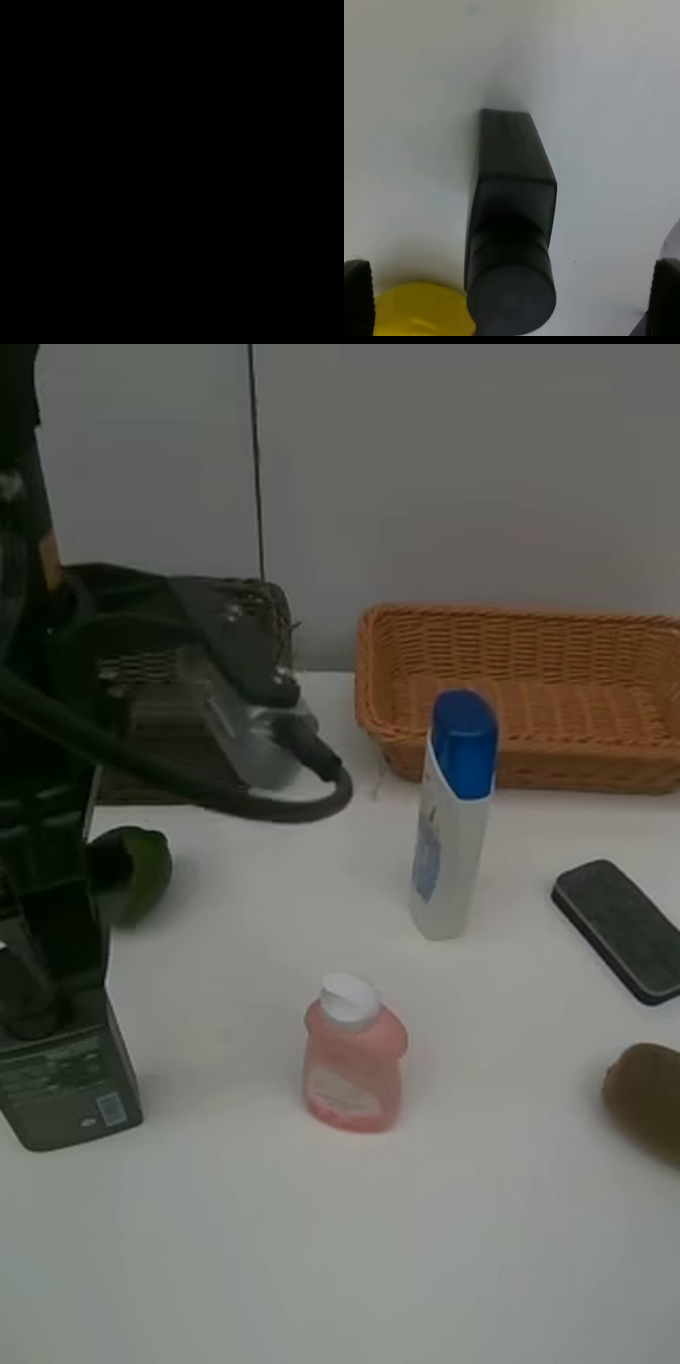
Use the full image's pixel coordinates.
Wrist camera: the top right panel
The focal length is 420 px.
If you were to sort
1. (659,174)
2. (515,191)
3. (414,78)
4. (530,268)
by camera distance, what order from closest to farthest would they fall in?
(530,268) → (515,191) → (414,78) → (659,174)

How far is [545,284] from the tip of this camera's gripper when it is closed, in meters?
0.024

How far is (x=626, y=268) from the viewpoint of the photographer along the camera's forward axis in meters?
0.324

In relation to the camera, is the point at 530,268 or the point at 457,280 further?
the point at 457,280

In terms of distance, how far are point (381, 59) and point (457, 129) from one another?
61 mm

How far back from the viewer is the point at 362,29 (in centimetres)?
24.3

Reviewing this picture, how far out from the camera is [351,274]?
10.7 cm

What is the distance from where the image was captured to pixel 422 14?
242 millimetres

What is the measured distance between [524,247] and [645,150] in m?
0.162

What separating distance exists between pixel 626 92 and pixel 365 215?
191mm

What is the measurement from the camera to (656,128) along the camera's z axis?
0.276 m

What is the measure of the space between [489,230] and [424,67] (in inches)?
5.20

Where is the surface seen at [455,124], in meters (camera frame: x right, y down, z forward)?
(-0.036, -0.028, 0.268)

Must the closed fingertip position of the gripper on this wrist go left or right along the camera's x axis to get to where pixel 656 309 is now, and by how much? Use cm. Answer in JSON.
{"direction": "right", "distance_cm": 3.9}

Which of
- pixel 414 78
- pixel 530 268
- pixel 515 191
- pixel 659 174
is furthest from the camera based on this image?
pixel 659 174

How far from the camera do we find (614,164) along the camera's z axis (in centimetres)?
28.5

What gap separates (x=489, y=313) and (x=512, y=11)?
0.557 ft

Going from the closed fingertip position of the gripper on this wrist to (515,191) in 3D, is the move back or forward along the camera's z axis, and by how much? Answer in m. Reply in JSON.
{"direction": "forward", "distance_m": 0.042}

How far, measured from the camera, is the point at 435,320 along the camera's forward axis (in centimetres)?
27.6

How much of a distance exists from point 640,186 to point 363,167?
18.6 centimetres

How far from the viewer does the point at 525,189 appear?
6.50 inches

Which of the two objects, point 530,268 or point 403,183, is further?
point 403,183

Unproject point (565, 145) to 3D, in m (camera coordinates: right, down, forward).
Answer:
(0.034, -0.014, 0.277)

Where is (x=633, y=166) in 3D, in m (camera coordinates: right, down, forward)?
(0.081, -0.001, 0.287)

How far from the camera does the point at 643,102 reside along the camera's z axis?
0.882ft

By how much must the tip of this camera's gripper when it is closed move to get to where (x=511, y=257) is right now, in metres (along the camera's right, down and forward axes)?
(0.000, -0.001, 0.020)

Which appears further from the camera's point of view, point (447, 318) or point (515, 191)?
point (447, 318)
